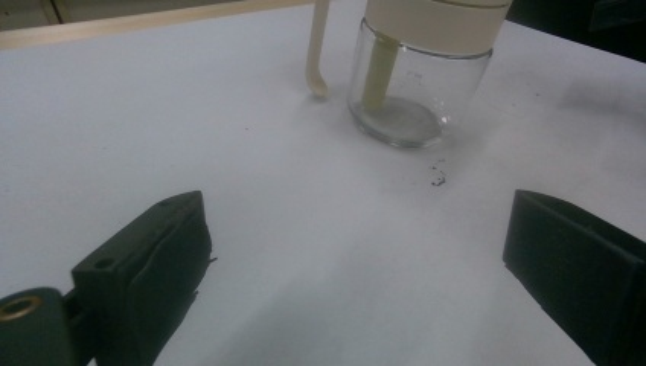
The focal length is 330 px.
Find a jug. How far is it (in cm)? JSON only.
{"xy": [424, 44], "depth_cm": 18.8}
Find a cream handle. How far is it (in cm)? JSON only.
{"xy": [317, 84], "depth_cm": 25.3}
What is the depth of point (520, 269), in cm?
8.0
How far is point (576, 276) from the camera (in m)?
0.065
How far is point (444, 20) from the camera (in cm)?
17.6
